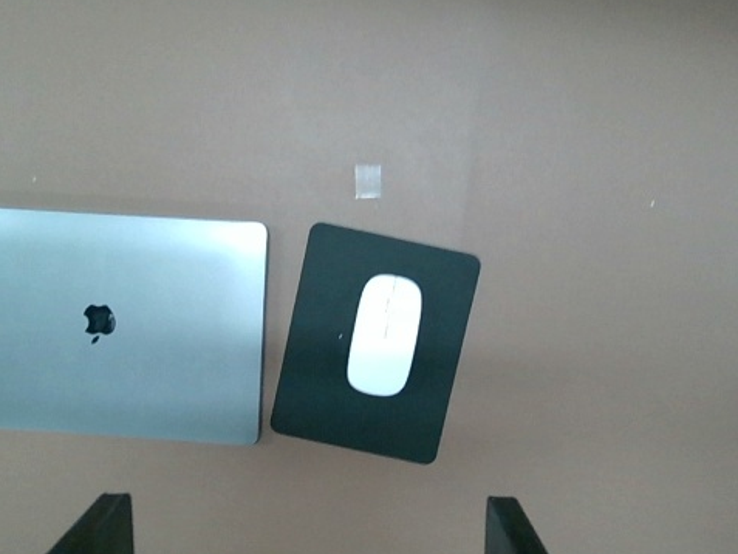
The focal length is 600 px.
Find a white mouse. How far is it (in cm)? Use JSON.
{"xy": [390, 308], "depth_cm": 56.4}
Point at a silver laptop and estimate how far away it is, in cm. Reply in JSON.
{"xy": [93, 324], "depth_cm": 56.1}
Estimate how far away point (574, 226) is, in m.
0.555
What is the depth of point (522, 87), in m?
0.545
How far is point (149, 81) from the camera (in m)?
0.551
